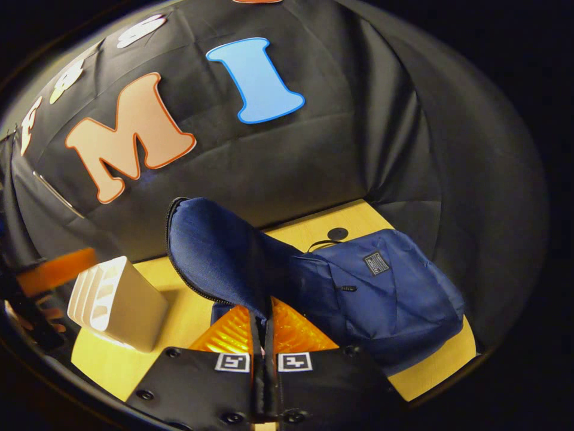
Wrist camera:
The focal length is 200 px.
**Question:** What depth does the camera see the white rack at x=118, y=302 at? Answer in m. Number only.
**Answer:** 0.24

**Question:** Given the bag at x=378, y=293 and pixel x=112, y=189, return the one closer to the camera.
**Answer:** bag at x=378, y=293

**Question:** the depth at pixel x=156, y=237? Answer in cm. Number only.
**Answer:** 52

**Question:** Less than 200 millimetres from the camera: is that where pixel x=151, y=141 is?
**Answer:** no

